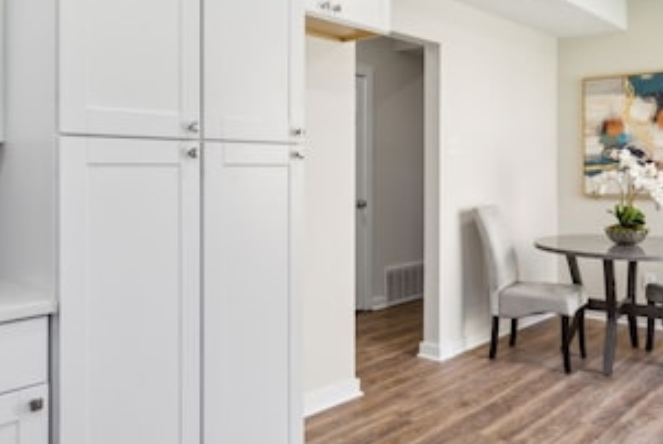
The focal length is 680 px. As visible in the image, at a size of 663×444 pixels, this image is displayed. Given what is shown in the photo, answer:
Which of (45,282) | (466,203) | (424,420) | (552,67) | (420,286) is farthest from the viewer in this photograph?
(420,286)

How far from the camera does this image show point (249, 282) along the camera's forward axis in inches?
88.4

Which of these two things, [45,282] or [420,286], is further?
[420,286]

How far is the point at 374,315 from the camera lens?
5.76 metres

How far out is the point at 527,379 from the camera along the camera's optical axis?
3957 mm

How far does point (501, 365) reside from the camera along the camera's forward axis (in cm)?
422

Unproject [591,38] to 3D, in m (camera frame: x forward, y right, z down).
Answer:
(5.29, 2.08, -1.47)

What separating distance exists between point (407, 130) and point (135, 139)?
461 centimetres

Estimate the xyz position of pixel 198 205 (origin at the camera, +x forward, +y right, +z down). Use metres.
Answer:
(2.07, -0.40, -0.05)

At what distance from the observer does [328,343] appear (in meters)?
3.56

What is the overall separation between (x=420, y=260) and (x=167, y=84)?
484 centimetres

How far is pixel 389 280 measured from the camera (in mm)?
6160

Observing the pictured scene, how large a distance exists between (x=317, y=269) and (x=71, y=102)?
1.91m

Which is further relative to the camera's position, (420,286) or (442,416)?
(420,286)

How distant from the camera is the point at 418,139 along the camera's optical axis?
6.35 meters

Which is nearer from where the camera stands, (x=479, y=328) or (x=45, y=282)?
(x=45, y=282)

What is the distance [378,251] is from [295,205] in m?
3.75

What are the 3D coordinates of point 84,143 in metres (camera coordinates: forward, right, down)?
(1.79, -0.65, -0.21)

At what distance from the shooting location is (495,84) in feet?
15.7

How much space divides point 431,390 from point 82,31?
8.95 ft

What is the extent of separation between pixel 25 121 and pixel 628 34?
15.3 feet

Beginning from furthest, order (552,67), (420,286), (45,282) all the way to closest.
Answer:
1. (420,286)
2. (552,67)
3. (45,282)

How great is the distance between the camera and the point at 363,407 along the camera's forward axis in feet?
11.5
